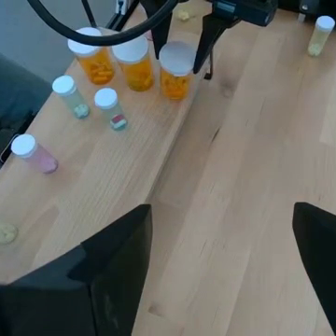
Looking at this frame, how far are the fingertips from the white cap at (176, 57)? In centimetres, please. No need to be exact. Roughly 29 cm.
